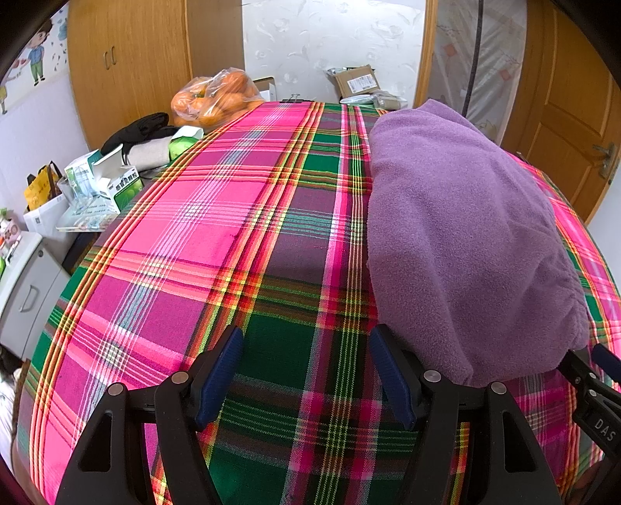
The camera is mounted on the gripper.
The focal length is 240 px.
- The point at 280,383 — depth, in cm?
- Depth: 10.9 cm.
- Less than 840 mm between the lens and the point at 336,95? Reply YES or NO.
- NO
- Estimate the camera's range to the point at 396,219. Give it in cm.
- Depth: 11.2 cm.
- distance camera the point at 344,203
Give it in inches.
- The point at 344,203 sits about 7.8 in away.
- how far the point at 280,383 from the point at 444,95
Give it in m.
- The distance is about 1.773 m.
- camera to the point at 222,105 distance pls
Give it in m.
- 0.530 m.
